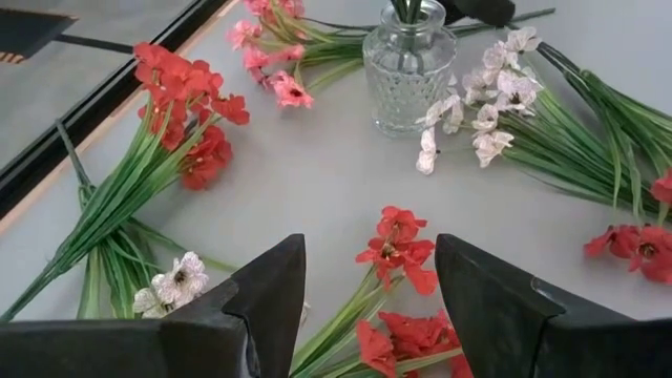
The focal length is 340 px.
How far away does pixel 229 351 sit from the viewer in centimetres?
5.2

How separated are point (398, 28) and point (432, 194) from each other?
0.131 metres

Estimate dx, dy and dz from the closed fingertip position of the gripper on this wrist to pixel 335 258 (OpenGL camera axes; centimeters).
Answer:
(-1.3, -3.0, -14.6)

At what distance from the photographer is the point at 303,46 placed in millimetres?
369

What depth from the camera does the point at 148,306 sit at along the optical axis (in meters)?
0.213

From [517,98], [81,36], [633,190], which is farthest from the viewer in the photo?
[81,36]

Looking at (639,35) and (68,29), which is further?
(68,29)

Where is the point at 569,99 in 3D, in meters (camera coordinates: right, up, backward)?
(0.225, 0.092, -0.329)

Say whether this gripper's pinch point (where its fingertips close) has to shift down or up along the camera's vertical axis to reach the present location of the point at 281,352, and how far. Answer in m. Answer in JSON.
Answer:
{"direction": "down", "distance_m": 0.018}

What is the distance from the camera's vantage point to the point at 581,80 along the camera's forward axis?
0.312 m

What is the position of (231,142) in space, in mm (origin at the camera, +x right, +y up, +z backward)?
(-105, 49, -333)

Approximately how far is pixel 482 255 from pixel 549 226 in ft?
0.681

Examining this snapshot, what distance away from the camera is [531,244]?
25.0 cm

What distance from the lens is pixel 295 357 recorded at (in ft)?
0.670

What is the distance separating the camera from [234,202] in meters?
0.292

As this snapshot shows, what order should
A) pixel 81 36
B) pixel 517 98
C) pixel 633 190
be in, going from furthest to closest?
pixel 81 36 > pixel 517 98 > pixel 633 190

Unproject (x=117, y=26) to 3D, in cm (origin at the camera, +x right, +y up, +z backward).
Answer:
(-153.9, 115.2, -233.3)

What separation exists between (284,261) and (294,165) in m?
0.231

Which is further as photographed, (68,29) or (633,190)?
(68,29)

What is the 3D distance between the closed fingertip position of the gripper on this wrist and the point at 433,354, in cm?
11.9

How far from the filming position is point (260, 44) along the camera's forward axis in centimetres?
35.7

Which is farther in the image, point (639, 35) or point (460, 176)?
point (639, 35)

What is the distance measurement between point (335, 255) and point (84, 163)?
272 millimetres

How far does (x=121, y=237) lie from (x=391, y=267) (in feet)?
0.687

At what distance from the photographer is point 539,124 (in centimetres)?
28.0

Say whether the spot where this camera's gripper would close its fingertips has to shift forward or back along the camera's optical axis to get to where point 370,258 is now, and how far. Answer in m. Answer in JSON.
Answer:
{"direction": "forward", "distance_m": 0.105}

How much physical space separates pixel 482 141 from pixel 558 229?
88 millimetres
